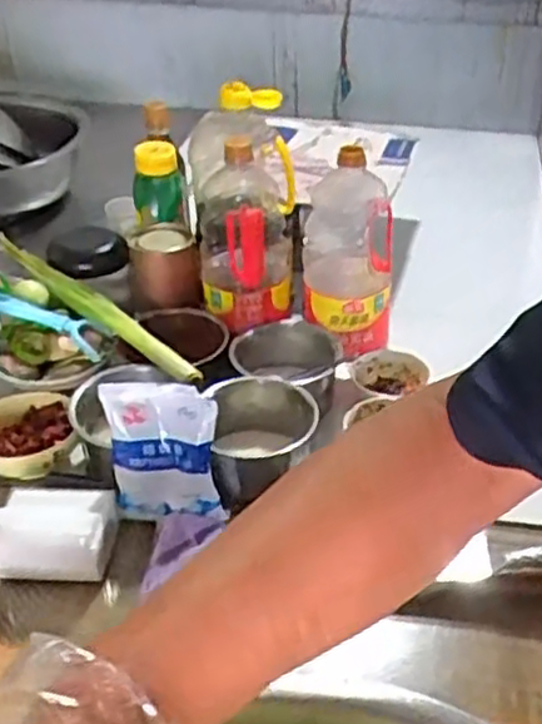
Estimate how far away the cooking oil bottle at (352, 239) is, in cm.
106.1
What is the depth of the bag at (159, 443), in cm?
83.5
